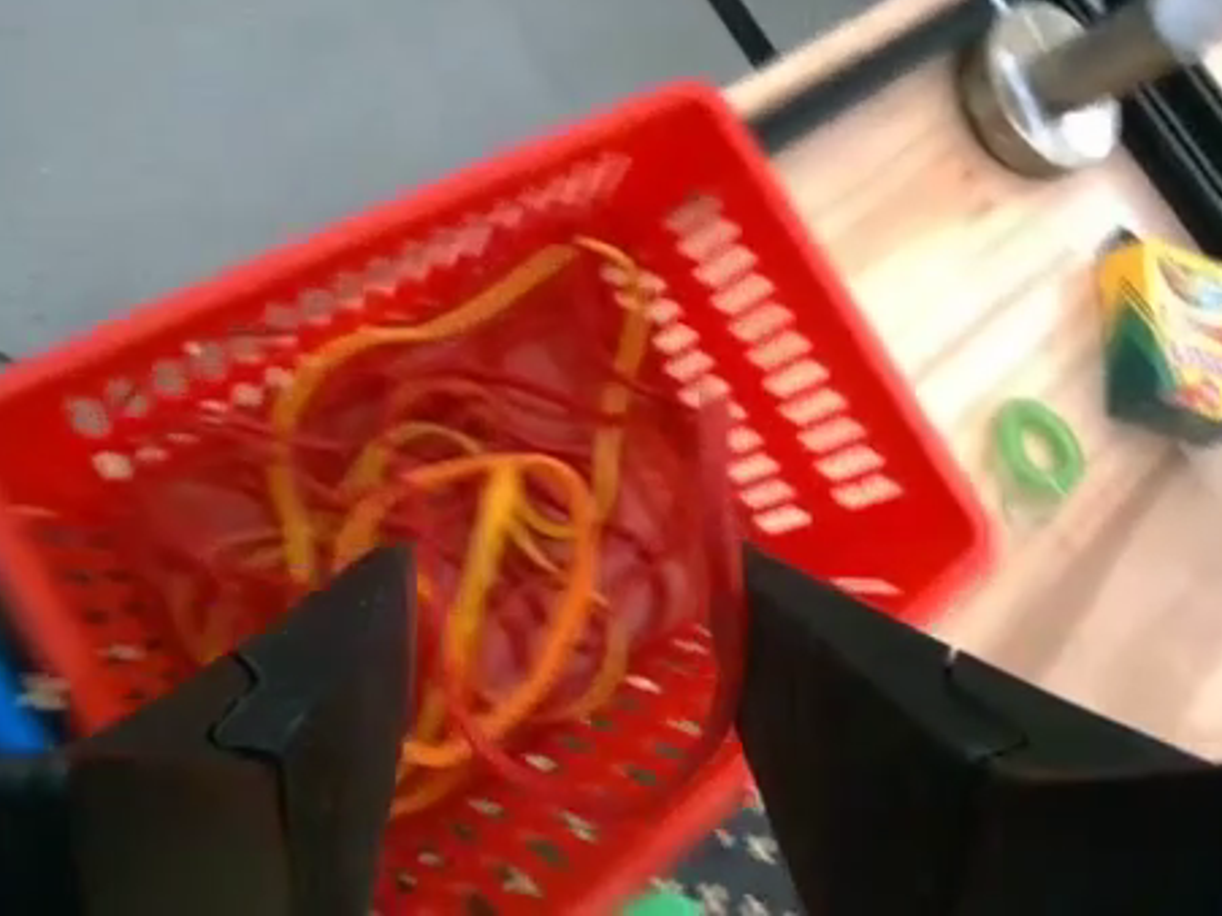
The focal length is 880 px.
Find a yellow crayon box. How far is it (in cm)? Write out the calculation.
Location: (1177, 315)
Opposite edges: (1172, 247), (1185, 439)
Apparent size = sqrt((1185 - 1172)^2 + (439 - 247)^2) = 192 px
Physical size: about 10.5 cm
Depth = focal length * physical size / apparent size = 880 * 10.5 / 192 = 48.1 cm
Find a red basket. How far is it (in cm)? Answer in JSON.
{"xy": [648, 180], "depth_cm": 18.8}
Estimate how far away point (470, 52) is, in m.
1.425
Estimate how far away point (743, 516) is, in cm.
21.5
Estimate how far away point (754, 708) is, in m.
0.092
